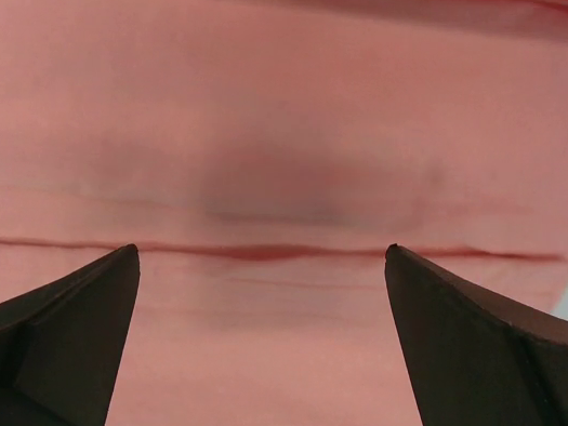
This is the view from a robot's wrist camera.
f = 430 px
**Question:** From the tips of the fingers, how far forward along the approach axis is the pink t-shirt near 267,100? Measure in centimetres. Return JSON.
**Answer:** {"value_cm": 6.2}

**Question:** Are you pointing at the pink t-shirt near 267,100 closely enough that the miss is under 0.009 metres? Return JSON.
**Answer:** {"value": false}

